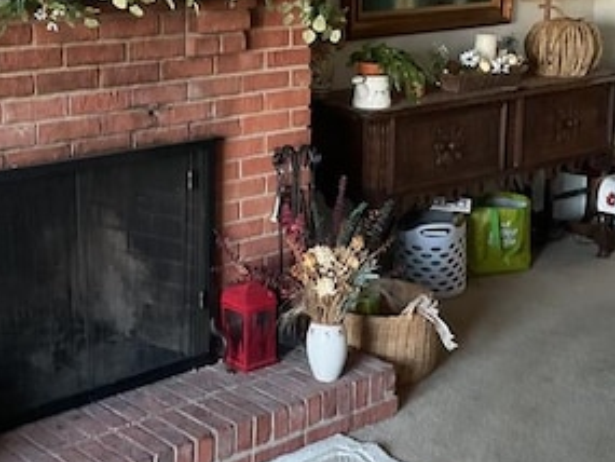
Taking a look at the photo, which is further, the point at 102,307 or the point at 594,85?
the point at 594,85

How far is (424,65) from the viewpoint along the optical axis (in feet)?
15.9

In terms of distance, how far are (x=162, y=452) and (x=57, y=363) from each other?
0.44 meters

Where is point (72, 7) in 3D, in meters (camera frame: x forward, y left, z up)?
(2.82, 0.59, 0.56)

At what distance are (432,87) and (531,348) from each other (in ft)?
3.77

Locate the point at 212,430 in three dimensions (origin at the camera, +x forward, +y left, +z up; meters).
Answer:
(3.08, 0.25, -0.52)

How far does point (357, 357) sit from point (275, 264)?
387mm

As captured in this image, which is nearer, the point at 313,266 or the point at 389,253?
the point at 313,266

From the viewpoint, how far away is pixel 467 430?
11.4 ft

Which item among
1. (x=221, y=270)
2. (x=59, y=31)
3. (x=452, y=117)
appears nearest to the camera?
(x=59, y=31)

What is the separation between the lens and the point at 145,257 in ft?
11.0

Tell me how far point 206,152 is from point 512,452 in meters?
1.22

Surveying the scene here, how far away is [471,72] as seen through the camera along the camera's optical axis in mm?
4657

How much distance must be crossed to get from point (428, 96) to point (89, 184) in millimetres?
1776

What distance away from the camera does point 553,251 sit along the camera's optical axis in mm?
5300

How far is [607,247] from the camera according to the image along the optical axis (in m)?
5.23

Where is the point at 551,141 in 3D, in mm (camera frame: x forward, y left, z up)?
(4955, -1040, 385)

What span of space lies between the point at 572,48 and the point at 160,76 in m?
2.45

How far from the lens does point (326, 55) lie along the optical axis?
14.6ft

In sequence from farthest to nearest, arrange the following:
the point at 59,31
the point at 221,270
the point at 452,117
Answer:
1. the point at 452,117
2. the point at 221,270
3. the point at 59,31

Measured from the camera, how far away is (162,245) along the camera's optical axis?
3.38m

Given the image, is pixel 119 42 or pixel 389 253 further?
pixel 389 253

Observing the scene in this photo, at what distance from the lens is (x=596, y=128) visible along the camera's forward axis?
5188mm
